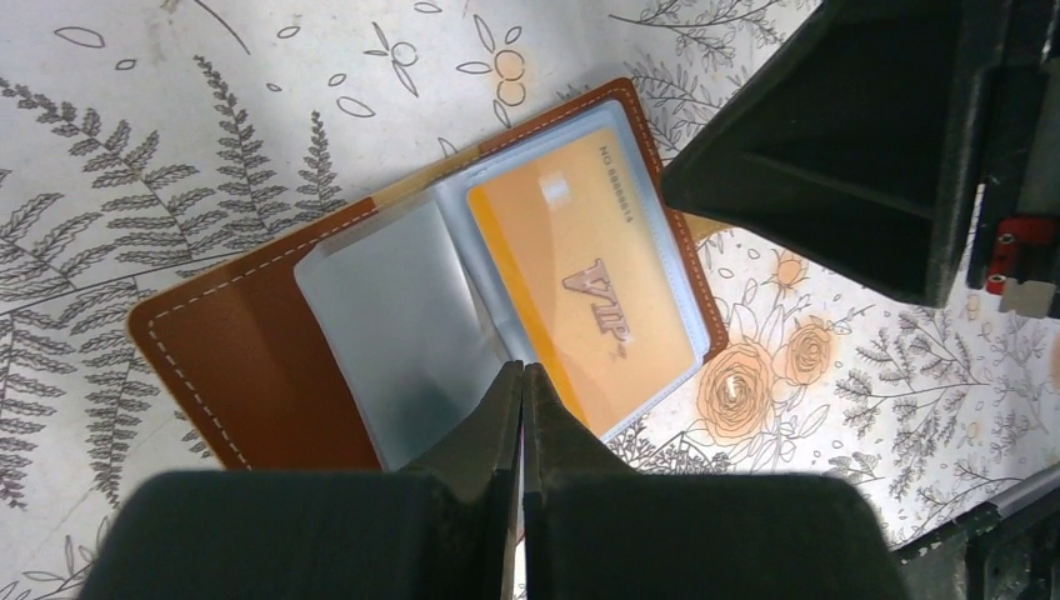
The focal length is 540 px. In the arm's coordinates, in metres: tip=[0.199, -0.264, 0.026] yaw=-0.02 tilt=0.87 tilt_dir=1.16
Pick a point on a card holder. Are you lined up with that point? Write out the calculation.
Card holder: at (226, 331)
Where the gripper would land if it went straight down: (497, 359)
Offset right in the image ~ -0.073 m
Offset up in the image ~ 0.014 m
Image right, in the arm's axes = (cos(yaw), sin(yaw)) = (cos(-0.02), sin(-0.02)) = (1.000, -0.020)
Image up, in the arm's axes = (-sin(yaw), cos(yaw)) = (0.020, 1.000)
Move = offset right * image right + offset up * image up = -0.073 * (1.000, -0.020) + 0.014 * (0.020, 1.000) = (-0.073, 0.015) m
New position = tip + move = (0.199, -0.264) + (-0.073, 0.015) = (0.126, -0.249) m
Distance to move = sqrt((-0.073)**2 + 0.015**2) = 0.075 m
Lined up (within 0.02 m)? 0.075 >= 0.02, so no
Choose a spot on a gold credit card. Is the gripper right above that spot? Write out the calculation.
Gold credit card: at (558, 213)
Where the gripper would land if it went straight down: (497, 359)
Offset right in the image ~ 0.013 m
Offset up in the image ~ 0.045 m
Image right, in the arm's axes = (cos(yaw), sin(yaw)) = (cos(-0.02), sin(-0.02)) = (1.000, -0.020)
Image up, in the arm's axes = (-sin(yaw), cos(yaw)) = (0.020, 1.000)
Move = offset right * image right + offset up * image up = 0.013 * (1.000, -0.020) + 0.045 * (0.020, 1.000) = (0.014, 0.045) m
New position = tip + move = (0.199, -0.264) + (0.014, 0.045) = (0.213, -0.219) m
Distance to move = sqrt(0.014**2 + 0.045**2) = 0.047 m
Lined up (within 0.02 m)? 0.047 >= 0.02, so no
